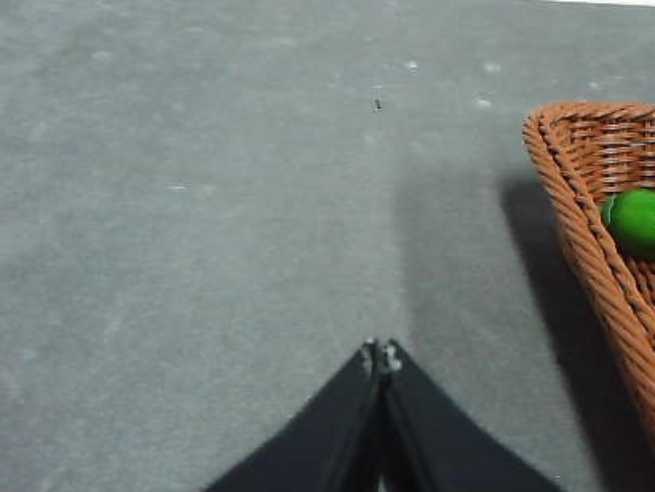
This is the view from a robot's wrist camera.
**How far do you reckon the spot at (152, 171) is from the spot at (147, 361)?
(A) 6.0 in
(B) 1.3 in
(C) 3.6 in
(D) 2.1 in**
(A)

**Give the depth of the spot at (297, 79) relative to the camera.
(A) 42.1 in
(B) 14.8 in
(C) 21.0 in
(D) 29.7 in**
(C)

**Estimate the distance that separates the spot at (521, 486) and the spot at (580, 366).
(A) 9.1 in
(B) 5.6 in
(C) 14.9 in**
(A)

**Distance of the spot at (521, 486) from the lens?
(A) 2.0 in
(B) 3.2 in**
(B)

**what depth is the spot at (147, 361) at
(A) 11.6 in
(B) 17.8 in**
(A)

**Please tell me the depth of the spot at (27, 417) as seen from the camera.
(A) 7.5 in
(B) 15.3 in
(C) 21.7 in
(D) 10.7 in**
(D)

**Depth of the spot at (392, 146) from the viewer?
(A) 17.8 in
(B) 9.6 in**
(A)

**Along the viewing direction, how far away is the spot at (152, 171)?
(A) 16.4 in
(B) 7.1 in
(C) 10.8 in
(D) 25.0 in**
(A)

